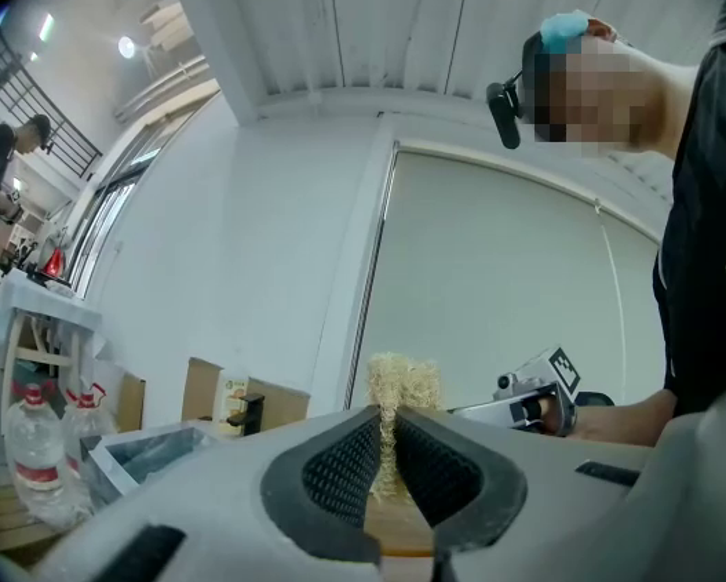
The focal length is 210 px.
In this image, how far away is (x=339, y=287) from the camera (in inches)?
32.28

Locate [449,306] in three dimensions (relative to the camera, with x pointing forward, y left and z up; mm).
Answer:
(971, -428, -76)

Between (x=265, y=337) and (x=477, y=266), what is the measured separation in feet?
3.550

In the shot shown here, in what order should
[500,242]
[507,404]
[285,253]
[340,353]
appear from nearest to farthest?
1. [507,404]
2. [340,353]
3. [285,253]
4. [500,242]

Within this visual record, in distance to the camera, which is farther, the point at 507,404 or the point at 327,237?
the point at 327,237

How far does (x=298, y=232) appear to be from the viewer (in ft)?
3.150

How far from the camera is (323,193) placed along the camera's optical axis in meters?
1.031

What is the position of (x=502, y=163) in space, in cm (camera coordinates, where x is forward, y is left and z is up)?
(116.6, -95.5, 92.8)

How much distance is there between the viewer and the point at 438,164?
50.69 inches

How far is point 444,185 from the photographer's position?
1.222 meters

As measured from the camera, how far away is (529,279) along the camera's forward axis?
96.4 centimetres

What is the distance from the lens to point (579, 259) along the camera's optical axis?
0.954 metres

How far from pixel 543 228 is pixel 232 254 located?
72.16 inches

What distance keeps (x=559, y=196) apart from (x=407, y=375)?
1938 mm

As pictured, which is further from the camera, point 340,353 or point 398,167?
point 398,167

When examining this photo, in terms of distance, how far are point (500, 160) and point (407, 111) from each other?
750mm

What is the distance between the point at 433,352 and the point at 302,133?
1.613 m

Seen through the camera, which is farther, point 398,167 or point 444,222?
point 398,167

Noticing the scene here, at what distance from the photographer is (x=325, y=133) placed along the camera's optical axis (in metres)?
1.227

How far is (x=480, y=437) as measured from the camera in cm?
5.7

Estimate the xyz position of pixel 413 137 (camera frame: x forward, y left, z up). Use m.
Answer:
(1.275, -0.334, 1.098)

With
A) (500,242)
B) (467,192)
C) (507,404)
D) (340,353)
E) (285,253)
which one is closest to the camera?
(507,404)

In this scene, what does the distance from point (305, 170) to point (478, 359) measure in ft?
4.510
